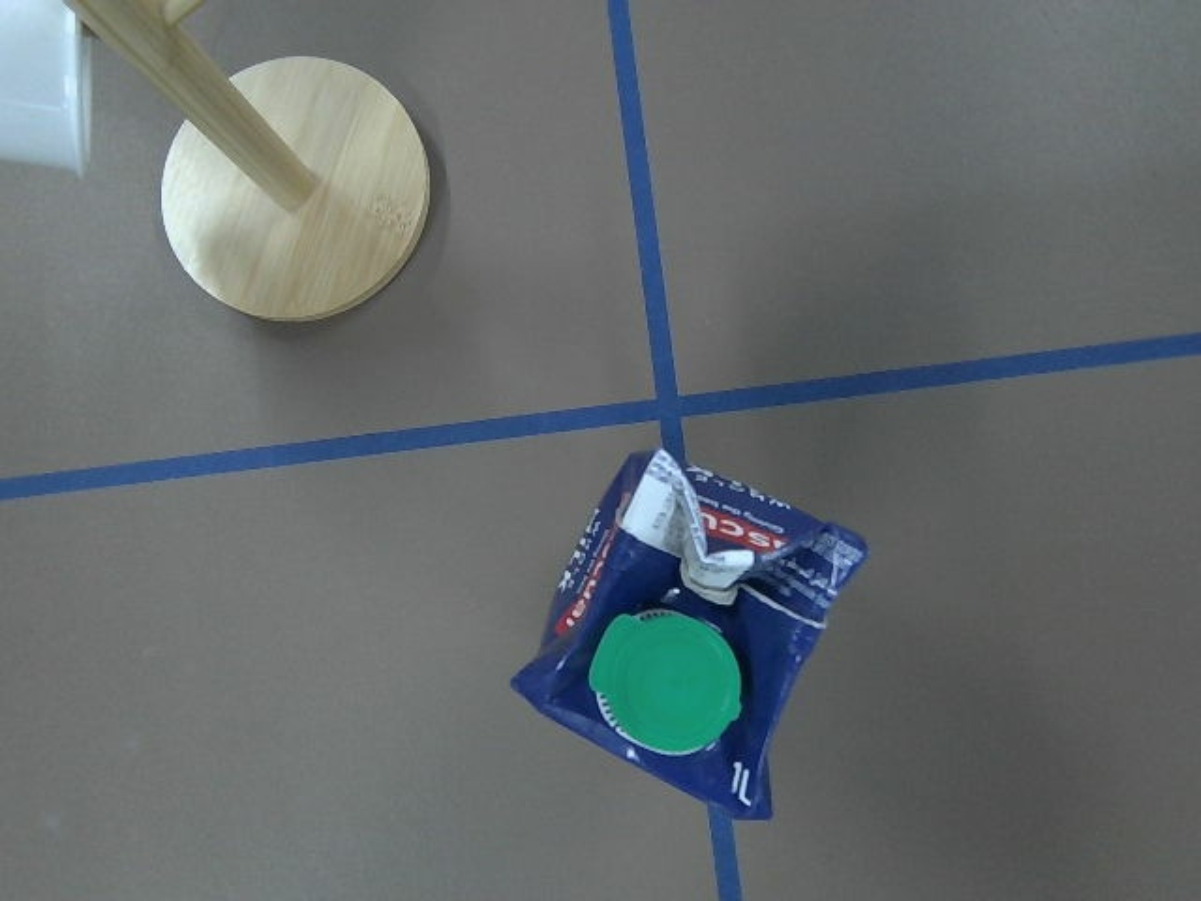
Does the smooth green plastic cap at pixel (x=665, y=674) span more than 53 mm in width? Return JSON.
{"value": false}
Toward the smooth green plastic cap at pixel (x=665, y=674): must the wooden stand at pixel (x=297, y=169) shift left or right in the frame? Return JSON.
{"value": "right"}
If the wooden stand at pixel (x=297, y=169) were pushed to the smooth green plastic cap at pixel (x=665, y=674), would it move closer to the viewer or farther from the viewer? Return JSON.
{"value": "closer"}
If the smooth green plastic cap at pixel (x=665, y=674) were slid to the wooden stand at pixel (x=297, y=169), which way would it move in the image, down or up? Return JSON.
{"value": "up"}
